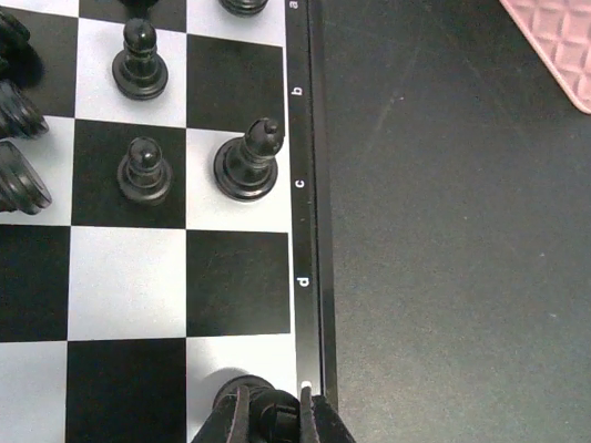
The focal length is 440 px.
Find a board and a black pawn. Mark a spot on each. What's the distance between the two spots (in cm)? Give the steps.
Board: pixel (85, 326), depth ≈ 11.7 cm
Black pawn: pixel (140, 71), depth ≈ 12.0 cm
Offset in the image plane ≈ 7.2 cm
Depth offset = 12.0 - 11.7 = 0.3 cm
Straight-line distance = √(offset in the image plane² + depth offset²) = √(7.2² + 0.3²) = 7.2 cm
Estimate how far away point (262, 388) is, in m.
0.124
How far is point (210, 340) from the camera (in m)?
0.126
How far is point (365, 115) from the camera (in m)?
0.167
